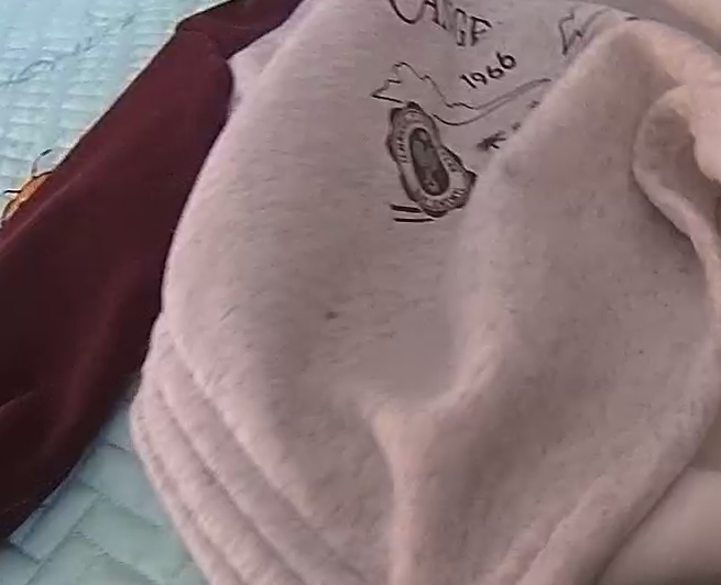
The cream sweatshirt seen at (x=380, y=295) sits 8.5 inches from the camera.
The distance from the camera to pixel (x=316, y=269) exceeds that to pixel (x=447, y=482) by 2.2 inches.
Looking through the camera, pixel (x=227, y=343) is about 7.7 inches away.
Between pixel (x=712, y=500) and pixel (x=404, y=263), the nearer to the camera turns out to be pixel (x=712, y=500).
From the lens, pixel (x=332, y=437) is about 7.0 inches away.
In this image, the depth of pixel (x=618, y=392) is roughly 7.1 inches.
